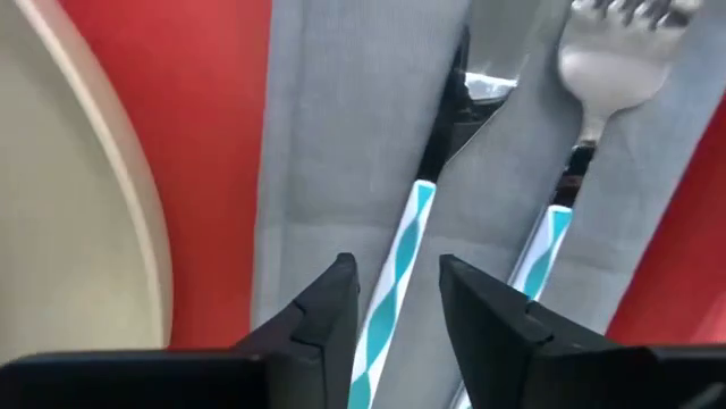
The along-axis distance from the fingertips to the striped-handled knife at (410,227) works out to 0.9 cm.
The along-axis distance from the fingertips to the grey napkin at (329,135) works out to 1.4 cm.
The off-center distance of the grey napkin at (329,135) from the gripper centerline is 2.3 cm left.
